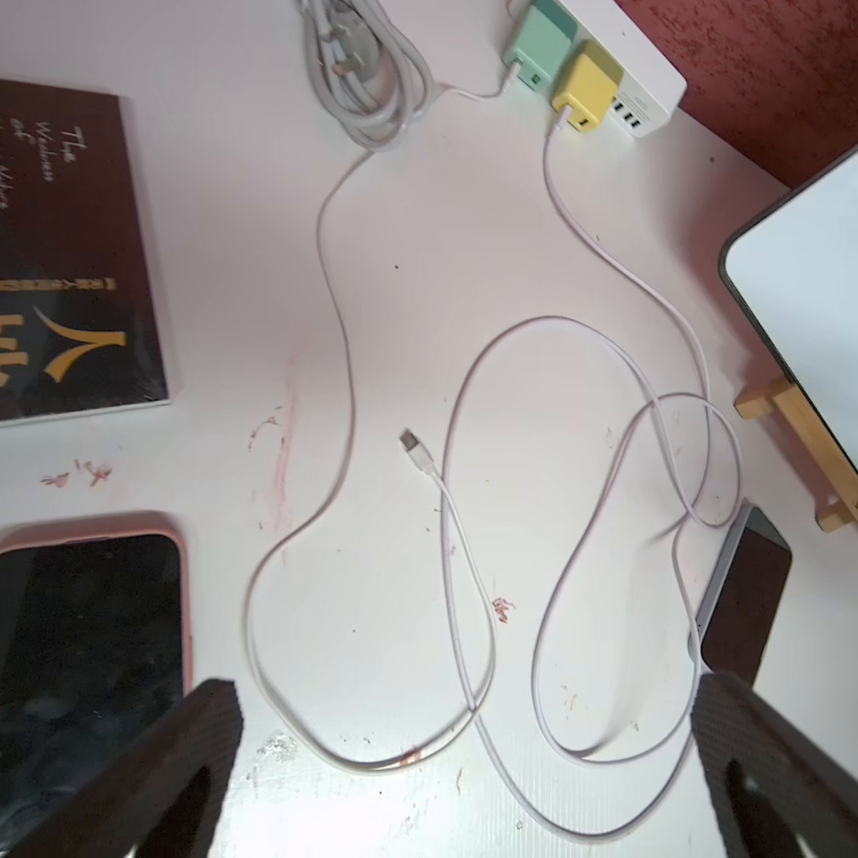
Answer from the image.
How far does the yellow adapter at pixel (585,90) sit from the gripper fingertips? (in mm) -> Approximately 429 mm.
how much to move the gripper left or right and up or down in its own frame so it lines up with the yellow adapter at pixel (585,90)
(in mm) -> Right: 94 mm and up: 138 mm.
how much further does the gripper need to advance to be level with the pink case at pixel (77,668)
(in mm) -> Approximately 76 mm.
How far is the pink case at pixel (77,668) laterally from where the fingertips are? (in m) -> Left: 0.166 m.
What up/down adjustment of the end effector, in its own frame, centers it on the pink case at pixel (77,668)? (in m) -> Down: 0.090 m.
